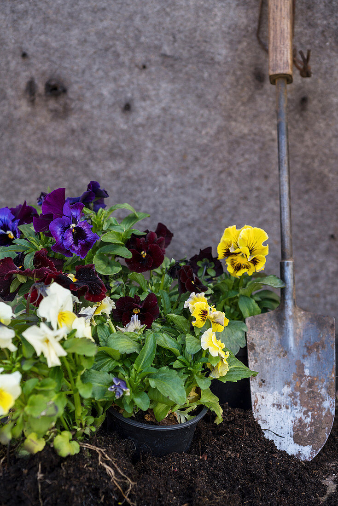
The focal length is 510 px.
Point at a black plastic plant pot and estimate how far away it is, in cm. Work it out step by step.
Position in the image: (154, 434)
Endpoints: (107, 428), (191, 438)
Size in the image = √((191 − 107)² + (438 − 428)²) = 85 px
Actual size ≈ 8.7 cm
Distance = focal length × actual size / size in the image = 510 × 8.7 / 85 = 52.2 cm
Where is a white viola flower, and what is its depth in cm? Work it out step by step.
Position in the image: (57, 307)
Endpoints: (52, 283), (68, 331)
Size in the image = √((68 − 52)² + (331 − 283)²) = 51 px
Actual size ≈ 4.6 cm
Distance = focal length × actual size / size in the image = 510 × 4.6 / 51 = 46.0 cm
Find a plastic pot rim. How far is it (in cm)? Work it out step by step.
Position in the image: (160, 427)
Endpoints: (109, 411), (197, 422)
Size in the image = √((197 − 109)² + (422 − 411)²) = 89 px
Actual size ≈ 8.9 cm
Distance = focal length × actual size / size in the image = 510 × 8.9 / 89 = 51.0 cm
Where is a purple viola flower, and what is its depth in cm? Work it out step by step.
Position in the image: (72, 232)
Endpoints: (66, 202), (80, 257)
Size in the image = √((80 − 66)² + (257 − 202)²) = 57 px
Actual size ≈ 6.3 cm
Distance = focal length × actual size / size in the image = 510 × 6.3 / 57 = 56.4 cm
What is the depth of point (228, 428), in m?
0.591
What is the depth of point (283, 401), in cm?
63.7
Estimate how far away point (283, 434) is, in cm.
61.5
